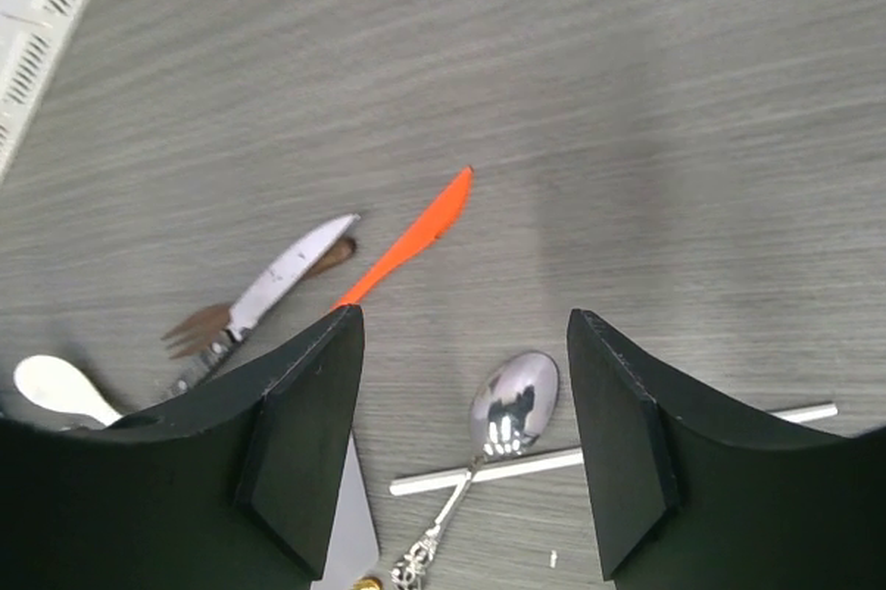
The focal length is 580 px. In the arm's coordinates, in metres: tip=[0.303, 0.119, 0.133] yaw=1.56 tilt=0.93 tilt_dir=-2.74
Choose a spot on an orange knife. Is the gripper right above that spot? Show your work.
Orange knife: at (443, 212)
Going straight down, the gripper lands at: (589, 280)
Offset right in the image ~ -0.070 m
Offset up in the image ~ 0.029 m
Image right, in the arm's axes = (cos(yaw), sin(yaw)) = (cos(1.56), sin(1.56)) = (0.011, 1.000)
Image up, in the arm's axes = (-sin(yaw), cos(yaw)) = (-1.000, 0.011)
Move = offset right * image right + offset up * image up = -0.070 * (0.011, 1.000) + 0.029 * (-1.000, 0.011) = (-0.030, -0.070) m
Goal = tip + move = (0.303, 0.119) + (-0.030, -0.070) = (0.273, 0.049) m
Distance to move = sqrt((-0.030)**2 + (-0.070)**2) = 0.076 m
Lined up (within 0.02 m)? 0.076 >= 0.02, so no
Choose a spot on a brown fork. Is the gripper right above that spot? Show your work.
Brown fork: at (200, 327)
Going straight down, the gripper lands at: (589, 280)
Offset right in the image ~ -0.244 m
Offset up in the image ~ -0.043 m
Image right, in the arm's axes = (cos(yaw), sin(yaw)) = (cos(1.56), sin(1.56)) = (0.011, 1.000)
Image up, in the arm's axes = (-sin(yaw), cos(yaw)) = (-1.000, 0.011)
Move = offset right * image right + offset up * image up = -0.244 * (0.011, 1.000) + (-0.043) * (-1.000, 0.011) = (0.040, -0.244) m
Goal = tip + move = (0.303, 0.119) + (0.040, -0.244) = (0.343, -0.125) m
Distance to move = sqrt(0.040**2 + (-0.244)**2) = 0.247 m
Lined up (within 0.02 m)? 0.247 >= 0.02, so no
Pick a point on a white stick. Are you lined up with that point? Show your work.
White stick: at (567, 456)
Going straight down, the gripper lands at: (589, 280)
Offset right in the image ~ -0.008 m
Offset up in the image ~ -0.081 m
Image right, in the arm's axes = (cos(yaw), sin(yaw)) = (cos(1.56), sin(1.56)) = (0.011, 1.000)
Image up, in the arm's axes = (-sin(yaw), cos(yaw)) = (-1.000, 0.011)
Move = offset right * image right + offset up * image up = -0.008 * (0.011, 1.000) + (-0.081) * (-1.000, 0.011) = (0.081, -0.009) m
Goal = tip + move = (0.303, 0.119) + (0.081, -0.009) = (0.384, 0.110) m
Distance to move = sqrt(0.081**2 + (-0.009)**2) = 0.081 m
Lined up (within 0.02 m)? 0.081 >= 0.02, so no
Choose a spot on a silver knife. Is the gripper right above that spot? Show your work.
Silver knife: at (296, 261)
Going straight down, the gripper lands at: (589, 280)
Offset right in the image ~ -0.154 m
Offset up in the image ~ 0.002 m
Image right, in the arm's axes = (cos(yaw), sin(yaw)) = (cos(1.56), sin(1.56)) = (0.011, 1.000)
Image up, in the arm's axes = (-sin(yaw), cos(yaw)) = (-1.000, 0.011)
Move = offset right * image right + offset up * image up = -0.154 * (0.011, 1.000) + 0.002 * (-1.000, 0.011) = (-0.004, -0.154) m
Goal = tip + move = (0.303, 0.119) + (-0.004, -0.154) = (0.299, -0.035) m
Distance to move = sqrt((-0.004)**2 + (-0.154)**2) = 0.154 m
Lined up (within 0.02 m)? 0.154 >= 0.02, so no
